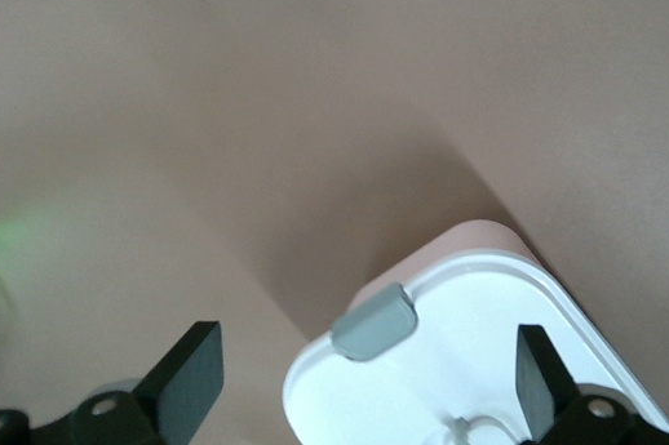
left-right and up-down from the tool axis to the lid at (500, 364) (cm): right by 8 and down by 9
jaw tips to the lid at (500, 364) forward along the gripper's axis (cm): 17
